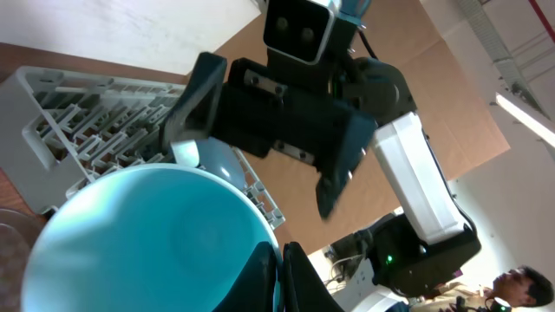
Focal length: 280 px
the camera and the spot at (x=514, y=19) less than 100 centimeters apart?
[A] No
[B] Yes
[A] No

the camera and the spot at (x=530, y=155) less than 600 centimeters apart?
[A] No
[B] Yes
[B] Yes

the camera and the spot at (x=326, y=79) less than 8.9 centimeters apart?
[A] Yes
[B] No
[B] No

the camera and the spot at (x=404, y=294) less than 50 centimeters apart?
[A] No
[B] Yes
[B] Yes

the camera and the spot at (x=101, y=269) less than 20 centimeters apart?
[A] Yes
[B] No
[A] Yes

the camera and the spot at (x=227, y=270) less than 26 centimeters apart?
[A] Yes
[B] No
[A] Yes

